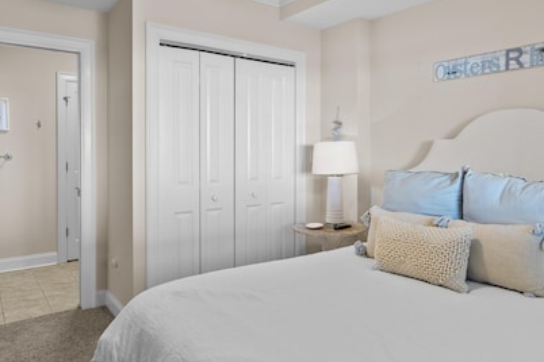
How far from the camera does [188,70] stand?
10.6ft

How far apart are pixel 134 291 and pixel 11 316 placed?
44.8 inches

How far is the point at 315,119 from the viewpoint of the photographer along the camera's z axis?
3945 mm

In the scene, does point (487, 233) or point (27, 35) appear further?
point (27, 35)

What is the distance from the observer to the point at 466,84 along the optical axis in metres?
2.85

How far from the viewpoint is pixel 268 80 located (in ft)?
12.0

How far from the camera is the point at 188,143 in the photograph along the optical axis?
129 inches

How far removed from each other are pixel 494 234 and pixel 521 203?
0.79 ft

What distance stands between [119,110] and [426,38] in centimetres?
233

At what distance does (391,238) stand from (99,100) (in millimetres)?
2562

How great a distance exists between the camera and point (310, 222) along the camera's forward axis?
4025 mm

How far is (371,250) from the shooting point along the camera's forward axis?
2.44 m

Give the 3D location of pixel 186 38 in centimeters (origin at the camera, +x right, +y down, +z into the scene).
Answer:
(-62, -105, 318)

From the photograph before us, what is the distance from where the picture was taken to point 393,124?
3.38 meters

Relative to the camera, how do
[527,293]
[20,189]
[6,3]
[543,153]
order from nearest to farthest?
[527,293] → [543,153] → [6,3] → [20,189]

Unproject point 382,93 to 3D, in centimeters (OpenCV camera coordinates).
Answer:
(89, -71, 346)

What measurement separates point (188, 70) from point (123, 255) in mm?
1422

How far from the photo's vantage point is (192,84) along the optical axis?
3262mm

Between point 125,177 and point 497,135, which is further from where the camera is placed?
point 125,177

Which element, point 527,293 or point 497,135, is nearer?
point 527,293

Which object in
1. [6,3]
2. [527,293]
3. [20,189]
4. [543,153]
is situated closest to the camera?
[527,293]

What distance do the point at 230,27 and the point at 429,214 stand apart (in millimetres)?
2093

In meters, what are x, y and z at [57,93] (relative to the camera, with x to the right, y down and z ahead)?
(-2.35, -0.97, 4.92)
